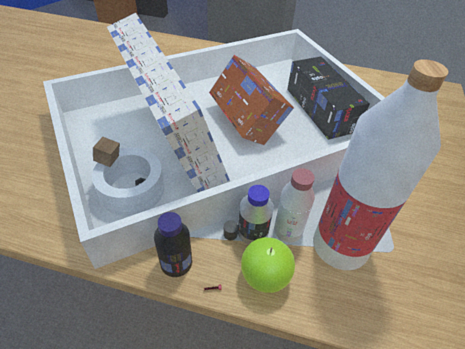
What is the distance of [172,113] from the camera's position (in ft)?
1.48

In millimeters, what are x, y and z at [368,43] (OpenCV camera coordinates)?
(934, -899, 2418)

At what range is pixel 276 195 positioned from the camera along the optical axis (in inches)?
23.66

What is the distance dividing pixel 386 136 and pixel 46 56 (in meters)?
0.87

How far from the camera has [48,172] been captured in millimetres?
633

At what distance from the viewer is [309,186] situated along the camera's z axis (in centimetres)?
46.7

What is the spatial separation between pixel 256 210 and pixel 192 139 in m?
0.13

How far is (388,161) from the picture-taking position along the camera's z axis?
35.8 cm

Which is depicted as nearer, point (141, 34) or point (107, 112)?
point (141, 34)

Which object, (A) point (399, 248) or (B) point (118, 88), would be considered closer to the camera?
(A) point (399, 248)

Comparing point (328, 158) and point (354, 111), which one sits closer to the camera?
point (328, 158)

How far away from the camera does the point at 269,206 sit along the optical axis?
50.0cm

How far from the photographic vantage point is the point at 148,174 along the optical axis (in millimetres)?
623

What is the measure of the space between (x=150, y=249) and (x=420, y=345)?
394mm

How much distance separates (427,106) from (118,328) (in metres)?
1.09

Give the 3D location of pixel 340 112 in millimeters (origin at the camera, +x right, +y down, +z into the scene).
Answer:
(205, -118, 666)

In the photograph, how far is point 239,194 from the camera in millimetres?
546
